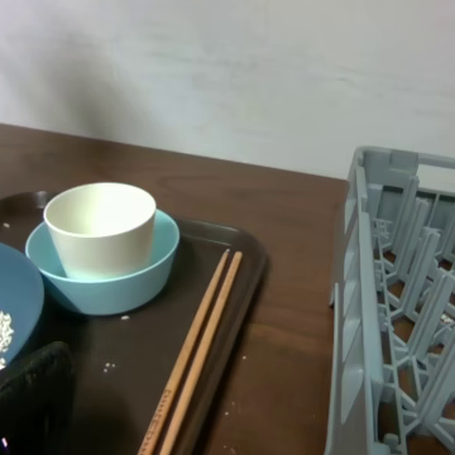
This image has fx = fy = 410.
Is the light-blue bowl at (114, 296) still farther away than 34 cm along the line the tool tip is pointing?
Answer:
No.
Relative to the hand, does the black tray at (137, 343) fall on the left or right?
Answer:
left
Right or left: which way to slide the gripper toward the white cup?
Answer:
left
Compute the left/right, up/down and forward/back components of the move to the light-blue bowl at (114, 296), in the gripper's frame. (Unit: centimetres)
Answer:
left by 12.0, down by 10.8, forward by 18.9
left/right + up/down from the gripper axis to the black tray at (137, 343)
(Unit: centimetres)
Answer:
left by 10.0, down by 13.5
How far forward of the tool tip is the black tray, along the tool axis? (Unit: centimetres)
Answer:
16.9
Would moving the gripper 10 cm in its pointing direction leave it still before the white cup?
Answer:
Yes.
